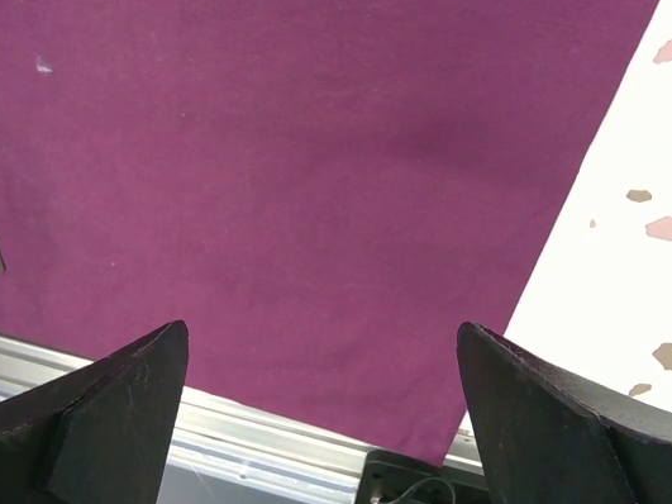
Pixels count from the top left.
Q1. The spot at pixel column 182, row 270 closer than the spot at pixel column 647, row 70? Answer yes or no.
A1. no

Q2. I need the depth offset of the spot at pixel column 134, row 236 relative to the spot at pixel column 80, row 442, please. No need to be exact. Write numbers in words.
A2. one hundred ninety-six millimetres

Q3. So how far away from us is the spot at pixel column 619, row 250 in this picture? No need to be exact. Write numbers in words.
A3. two hundred thirty millimetres

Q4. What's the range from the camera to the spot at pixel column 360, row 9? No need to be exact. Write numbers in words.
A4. two hundred one millimetres

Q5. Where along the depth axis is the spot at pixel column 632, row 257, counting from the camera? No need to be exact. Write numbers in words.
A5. two hundred thirty millimetres

